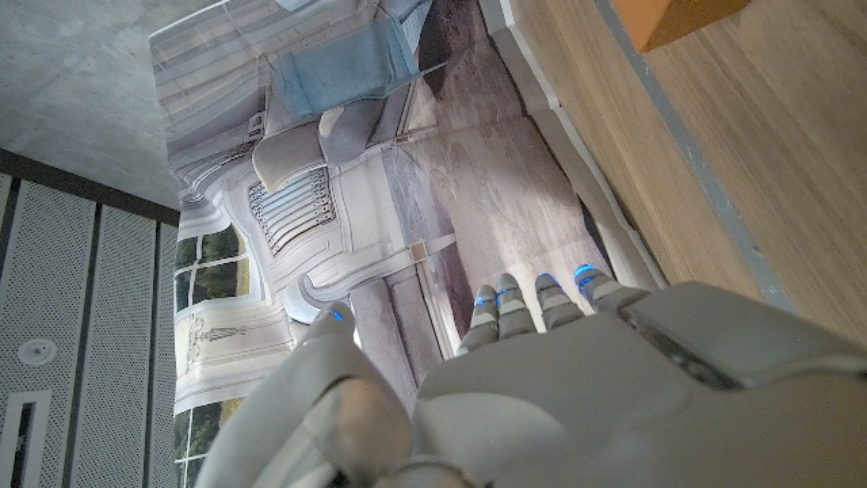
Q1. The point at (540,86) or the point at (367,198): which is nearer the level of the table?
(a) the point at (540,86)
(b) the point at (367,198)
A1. a

